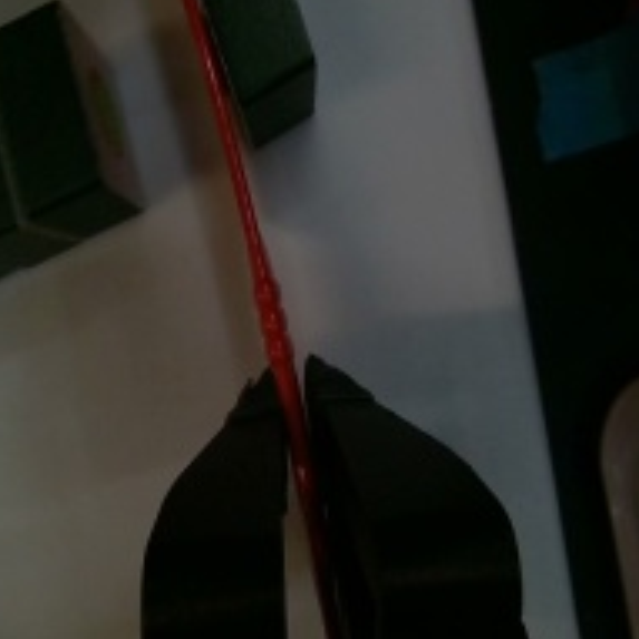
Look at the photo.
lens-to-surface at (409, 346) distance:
17.1 centimetres
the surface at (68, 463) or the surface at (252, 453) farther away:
the surface at (68, 463)
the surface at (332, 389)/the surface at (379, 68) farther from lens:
the surface at (379, 68)
